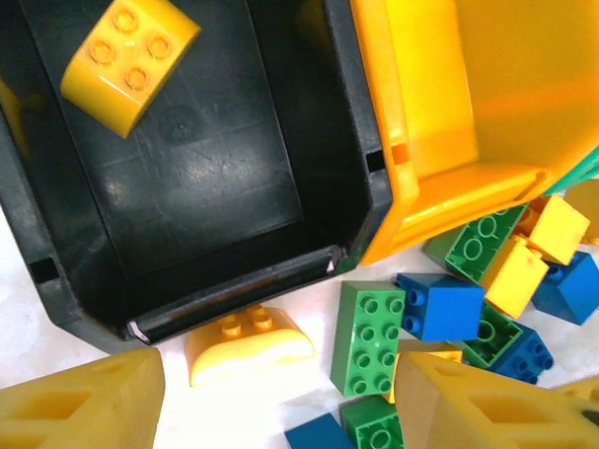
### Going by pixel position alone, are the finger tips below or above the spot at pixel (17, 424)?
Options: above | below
above

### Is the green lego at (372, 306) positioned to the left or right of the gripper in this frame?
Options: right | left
right

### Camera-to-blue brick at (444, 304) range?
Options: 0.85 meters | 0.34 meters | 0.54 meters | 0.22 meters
0.22 meters

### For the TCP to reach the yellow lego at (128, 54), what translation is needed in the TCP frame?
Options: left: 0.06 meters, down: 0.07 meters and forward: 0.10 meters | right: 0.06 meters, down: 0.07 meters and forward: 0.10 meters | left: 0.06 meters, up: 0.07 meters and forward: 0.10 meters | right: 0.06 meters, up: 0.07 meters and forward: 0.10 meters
left: 0.06 meters, up: 0.07 meters and forward: 0.10 meters

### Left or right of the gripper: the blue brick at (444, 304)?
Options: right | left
right

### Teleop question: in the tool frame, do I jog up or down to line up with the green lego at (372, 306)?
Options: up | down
down

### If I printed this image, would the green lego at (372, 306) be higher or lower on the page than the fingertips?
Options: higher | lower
higher

